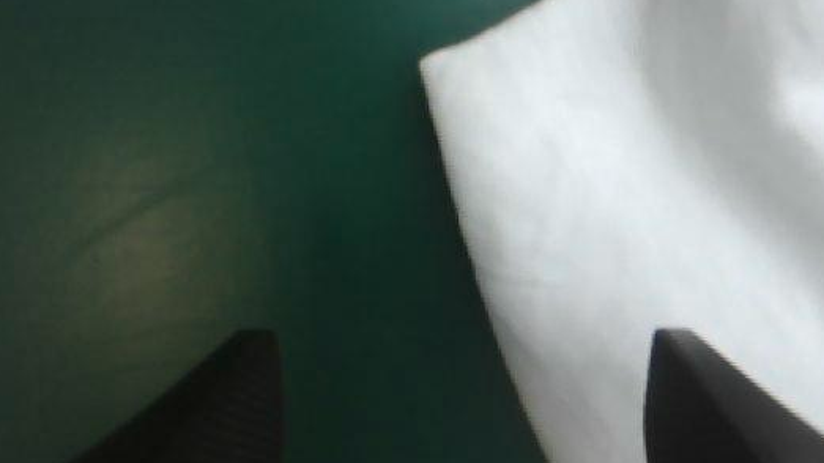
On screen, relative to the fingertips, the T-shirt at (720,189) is higher.
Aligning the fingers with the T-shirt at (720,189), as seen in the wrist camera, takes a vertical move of 16 mm up.
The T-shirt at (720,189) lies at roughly 152 mm from the camera.
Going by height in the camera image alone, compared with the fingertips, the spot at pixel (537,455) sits lower.
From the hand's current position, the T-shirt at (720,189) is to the right.
